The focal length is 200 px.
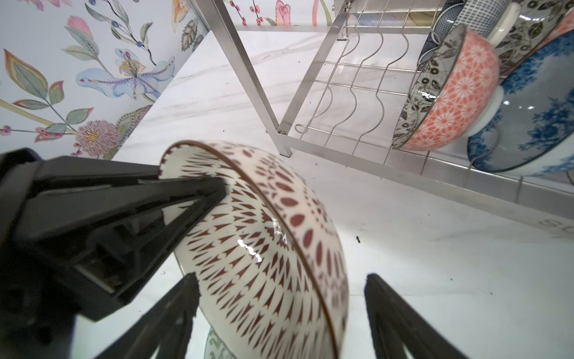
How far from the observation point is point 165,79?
610 mm

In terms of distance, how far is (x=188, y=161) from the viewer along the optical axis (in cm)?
10.4

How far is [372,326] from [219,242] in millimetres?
101

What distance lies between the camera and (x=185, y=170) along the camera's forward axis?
0.362 ft

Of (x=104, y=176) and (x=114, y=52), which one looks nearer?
(x=104, y=176)

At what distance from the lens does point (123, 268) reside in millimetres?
105

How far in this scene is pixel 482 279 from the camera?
0.202m

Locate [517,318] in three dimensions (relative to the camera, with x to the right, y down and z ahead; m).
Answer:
(0.219, 0.128, 0.185)

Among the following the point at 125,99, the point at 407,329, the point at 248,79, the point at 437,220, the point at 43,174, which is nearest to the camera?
the point at 407,329

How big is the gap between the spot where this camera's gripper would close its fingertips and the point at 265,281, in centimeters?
4.3

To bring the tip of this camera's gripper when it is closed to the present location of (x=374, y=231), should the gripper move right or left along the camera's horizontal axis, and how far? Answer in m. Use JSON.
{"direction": "right", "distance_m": 0.119}

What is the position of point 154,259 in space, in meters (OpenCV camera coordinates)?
(-0.070, 0.047, 0.112)

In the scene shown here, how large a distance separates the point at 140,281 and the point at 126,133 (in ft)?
1.992

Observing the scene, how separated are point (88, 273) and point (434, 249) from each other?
294mm

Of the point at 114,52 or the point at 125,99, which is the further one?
the point at 125,99

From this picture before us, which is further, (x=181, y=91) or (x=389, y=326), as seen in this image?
(x=181, y=91)

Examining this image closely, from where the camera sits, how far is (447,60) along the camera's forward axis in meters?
0.222

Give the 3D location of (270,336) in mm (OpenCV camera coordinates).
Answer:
(-5, 89, 113)

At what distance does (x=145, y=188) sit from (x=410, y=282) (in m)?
0.264

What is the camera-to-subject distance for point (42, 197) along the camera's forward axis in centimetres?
8.0

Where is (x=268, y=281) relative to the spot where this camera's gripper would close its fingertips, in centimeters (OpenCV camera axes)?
(-0.7, 1.9, 3.8)

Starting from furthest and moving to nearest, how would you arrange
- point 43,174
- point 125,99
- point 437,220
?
point 125,99 → point 437,220 → point 43,174

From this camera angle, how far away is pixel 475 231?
0.717 feet

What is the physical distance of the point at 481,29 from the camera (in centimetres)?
20.9

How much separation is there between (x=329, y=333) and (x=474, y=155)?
0.840 ft

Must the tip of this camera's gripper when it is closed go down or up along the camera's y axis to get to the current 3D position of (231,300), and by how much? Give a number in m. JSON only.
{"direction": "down", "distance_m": 0.029}

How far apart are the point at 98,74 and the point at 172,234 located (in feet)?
1.911
